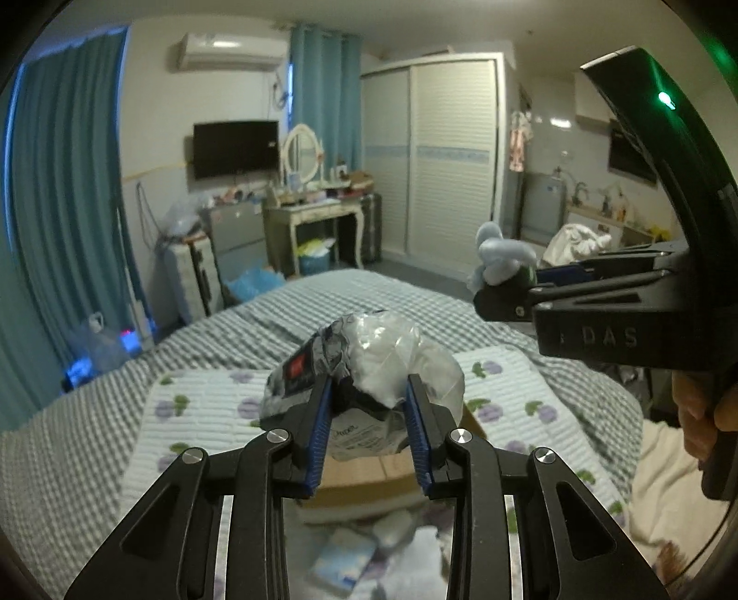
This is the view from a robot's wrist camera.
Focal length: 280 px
### Under 90 cm from the camera, the wall television @ (235, 148)? Answer in JSON.
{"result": false}

### In this picture, how far from the camera is the point at (301, 428)? (Unit: centimeters) Answer in JSON.
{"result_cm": 8.3}

### Which is closer: the point at (437, 435), the sliding wardrobe? Answer in JSON.
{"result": "point at (437, 435)"}

